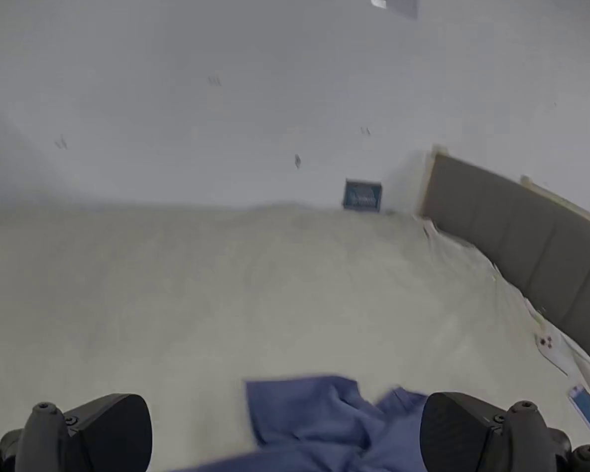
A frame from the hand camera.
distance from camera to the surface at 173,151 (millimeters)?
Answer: The camera is 1000 mm from the surface at 173,151.
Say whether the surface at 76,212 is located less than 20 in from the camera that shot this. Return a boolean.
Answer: False
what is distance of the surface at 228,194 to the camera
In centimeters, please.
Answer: Around 111.7 cm.
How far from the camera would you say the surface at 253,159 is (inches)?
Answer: Depth: 42.6 in.
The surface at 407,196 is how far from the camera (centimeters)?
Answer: That's 128.0 cm.
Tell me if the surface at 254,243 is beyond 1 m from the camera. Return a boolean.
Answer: False
